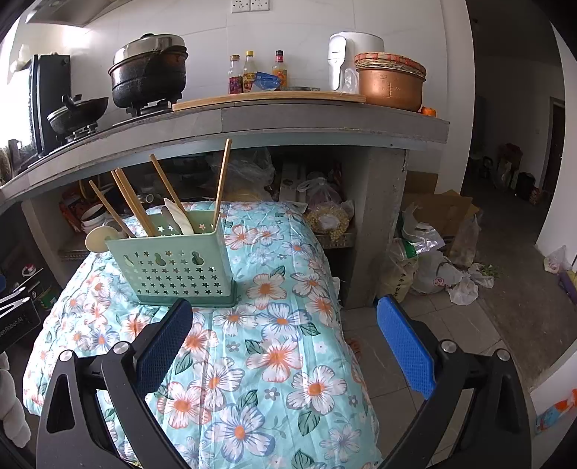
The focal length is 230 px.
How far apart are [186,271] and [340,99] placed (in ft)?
1.476

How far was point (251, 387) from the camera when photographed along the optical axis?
0.229 m

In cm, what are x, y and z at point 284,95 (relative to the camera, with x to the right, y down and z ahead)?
(-0.8, -29.6, 42.7)

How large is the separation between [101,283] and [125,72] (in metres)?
0.604

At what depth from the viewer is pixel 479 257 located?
3.836ft

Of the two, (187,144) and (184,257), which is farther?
(187,144)

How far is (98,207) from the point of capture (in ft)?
2.464

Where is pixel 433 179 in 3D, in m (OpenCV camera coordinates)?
(0.896, -0.338, 1.180)

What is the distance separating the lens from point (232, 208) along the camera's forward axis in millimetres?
554

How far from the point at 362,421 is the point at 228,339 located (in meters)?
0.211

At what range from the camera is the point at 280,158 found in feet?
3.173

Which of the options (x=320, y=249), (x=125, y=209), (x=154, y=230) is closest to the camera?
(x=154, y=230)

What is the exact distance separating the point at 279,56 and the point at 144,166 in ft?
2.618

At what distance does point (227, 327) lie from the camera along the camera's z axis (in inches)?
11.95

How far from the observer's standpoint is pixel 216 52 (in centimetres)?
75.0

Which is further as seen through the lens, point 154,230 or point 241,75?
point 241,75

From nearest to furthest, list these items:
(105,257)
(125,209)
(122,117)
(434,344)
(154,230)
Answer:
(434,344)
(154,230)
(105,257)
(125,209)
(122,117)

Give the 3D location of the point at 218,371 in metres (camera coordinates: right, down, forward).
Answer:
(-0.088, 0.175, 0.245)

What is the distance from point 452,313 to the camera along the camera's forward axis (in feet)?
2.719

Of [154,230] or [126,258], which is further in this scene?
[154,230]

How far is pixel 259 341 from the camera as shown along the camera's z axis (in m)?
0.287

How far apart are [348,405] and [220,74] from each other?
3.809 ft

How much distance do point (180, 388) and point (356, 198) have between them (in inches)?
27.14
